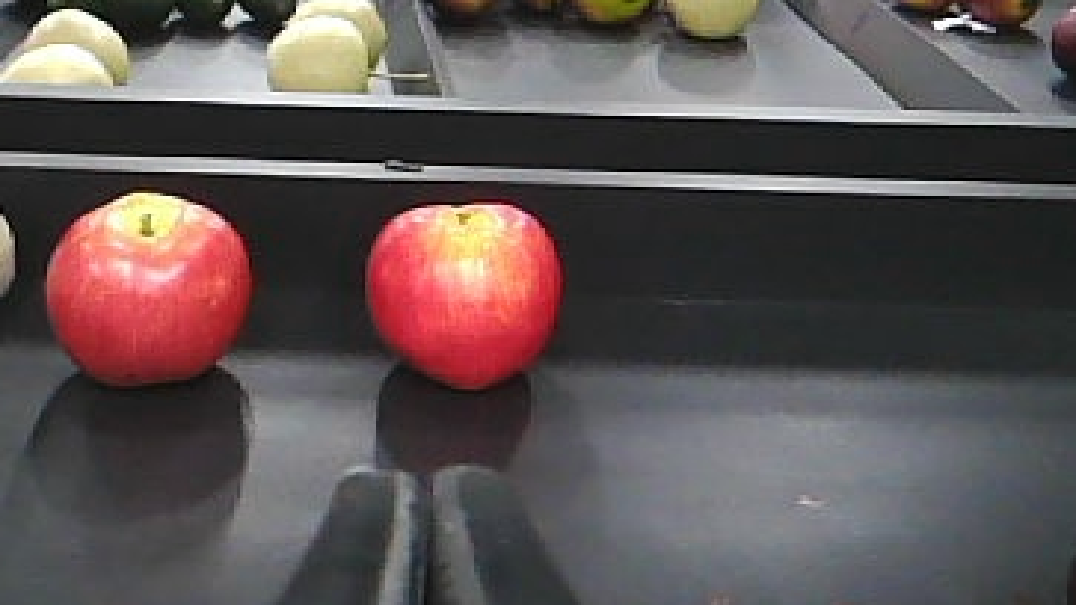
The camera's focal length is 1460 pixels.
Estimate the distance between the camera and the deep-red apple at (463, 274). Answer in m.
About 0.698 m.

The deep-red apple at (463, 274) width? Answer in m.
About 0.095 m.

